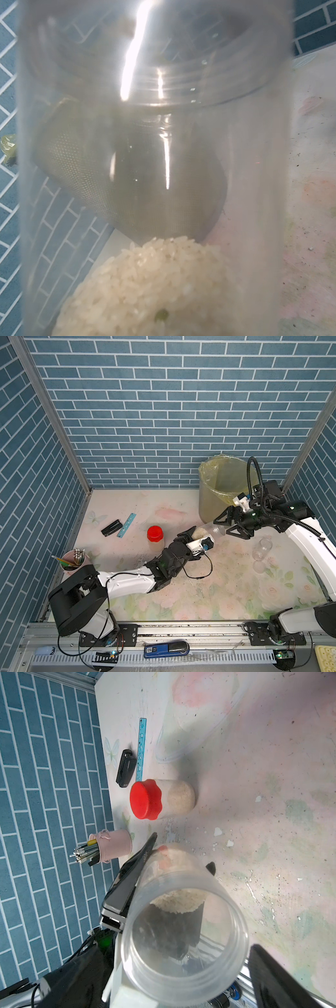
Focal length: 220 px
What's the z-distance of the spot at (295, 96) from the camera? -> 0.440 meters
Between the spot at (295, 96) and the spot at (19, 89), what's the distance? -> 0.559 meters
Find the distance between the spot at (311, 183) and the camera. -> 0.307 meters
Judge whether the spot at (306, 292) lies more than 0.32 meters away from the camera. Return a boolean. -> false
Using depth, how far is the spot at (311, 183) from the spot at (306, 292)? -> 0.132 meters
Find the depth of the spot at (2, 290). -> 0.426 meters
